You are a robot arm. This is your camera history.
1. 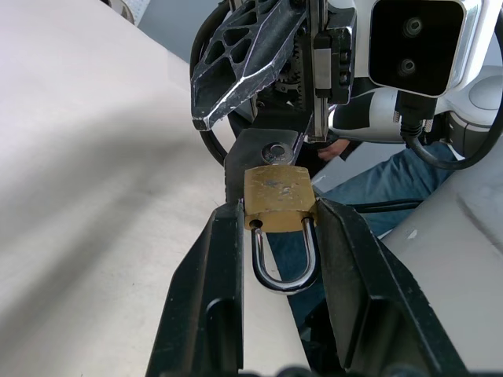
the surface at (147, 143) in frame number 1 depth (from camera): 31.8cm
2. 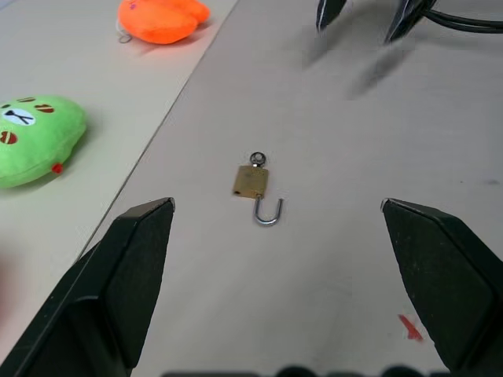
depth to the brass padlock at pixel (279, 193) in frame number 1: 9.9cm
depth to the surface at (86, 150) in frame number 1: 25.6cm
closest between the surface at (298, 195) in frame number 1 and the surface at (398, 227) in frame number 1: The surface at (298, 195) in frame number 1
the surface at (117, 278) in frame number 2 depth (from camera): 6.3cm
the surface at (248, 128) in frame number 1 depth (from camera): 14.7cm
